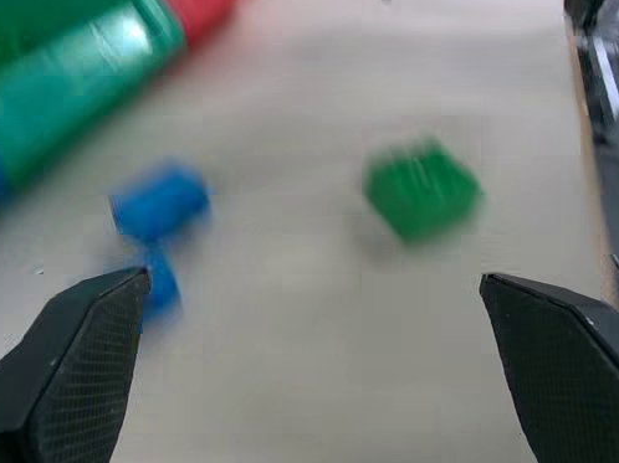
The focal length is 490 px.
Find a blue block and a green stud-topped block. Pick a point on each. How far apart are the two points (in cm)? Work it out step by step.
Blue block: at (153, 210), depth: about 18.0 cm
Green stud-topped block: at (419, 186), depth: about 19.0 cm
Gap across the image: about 10.1 cm
Depth gap = 19.0 - 18.0 = 1.0 cm
Straight-line distance = sqrt(gap across the image^2 + depth gap^2) = sqrt(10.1^2 + 1.0^2) = 10.1 cm
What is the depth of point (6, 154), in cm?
17.4
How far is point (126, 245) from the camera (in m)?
0.189
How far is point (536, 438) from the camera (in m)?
0.080
